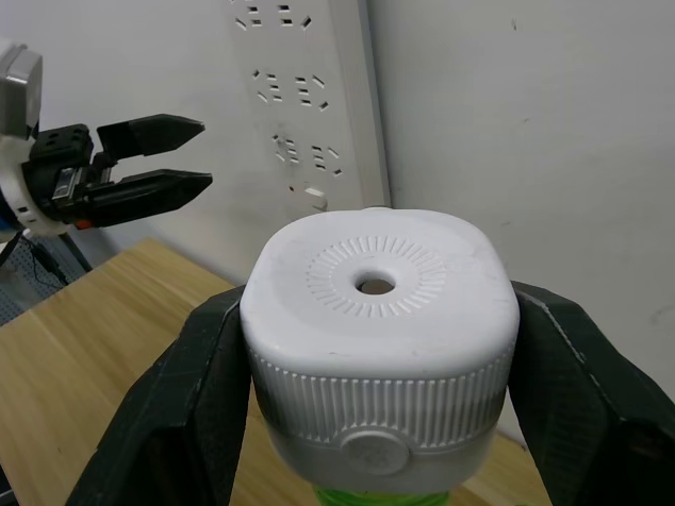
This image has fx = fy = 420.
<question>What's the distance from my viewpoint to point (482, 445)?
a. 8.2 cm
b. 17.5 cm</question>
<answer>a.</answer>
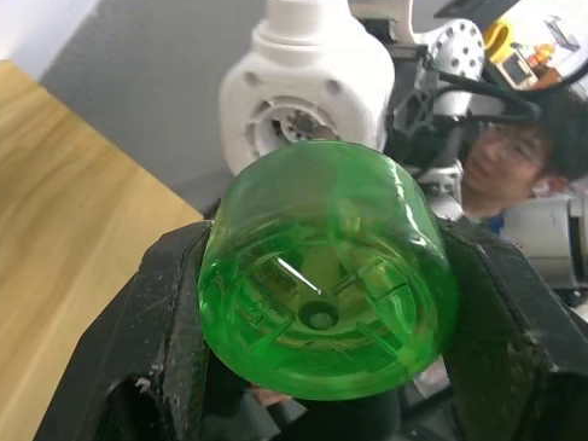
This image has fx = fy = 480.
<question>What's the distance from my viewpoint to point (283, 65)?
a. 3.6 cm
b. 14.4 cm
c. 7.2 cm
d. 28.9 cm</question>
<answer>b.</answer>
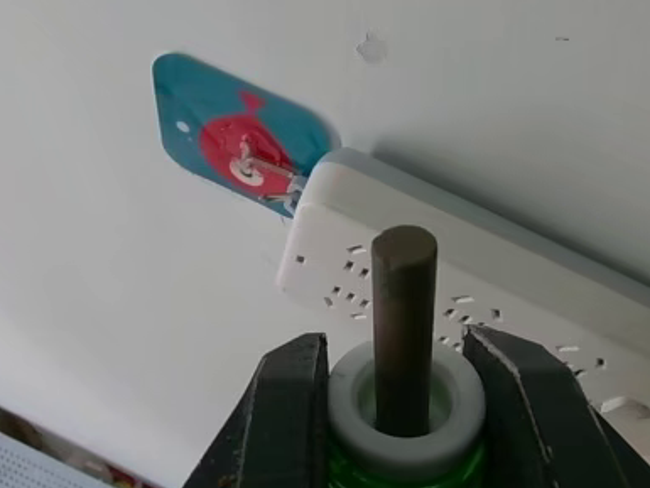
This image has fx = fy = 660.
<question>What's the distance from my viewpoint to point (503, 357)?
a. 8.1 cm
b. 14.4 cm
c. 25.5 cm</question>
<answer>a.</answer>
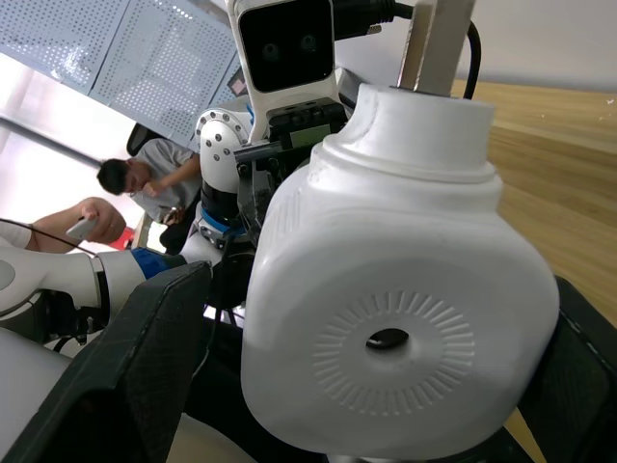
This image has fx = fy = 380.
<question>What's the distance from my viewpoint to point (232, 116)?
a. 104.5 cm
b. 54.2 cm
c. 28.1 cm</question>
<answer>c.</answer>
